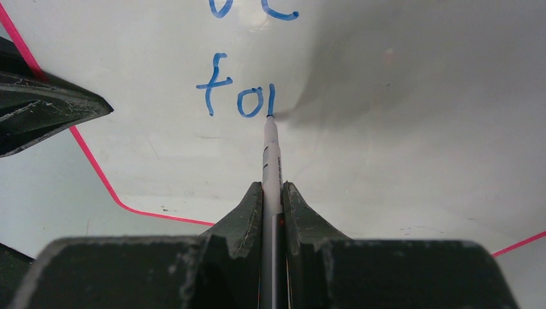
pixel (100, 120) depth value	0.202 metres
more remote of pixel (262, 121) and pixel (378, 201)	Pixel (378, 201)
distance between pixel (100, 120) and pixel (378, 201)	0.235 metres
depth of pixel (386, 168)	0.211 metres
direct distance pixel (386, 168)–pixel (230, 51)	0.142 metres
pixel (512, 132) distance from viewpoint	0.172 metres
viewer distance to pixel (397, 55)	0.141 metres
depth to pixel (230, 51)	0.149 metres
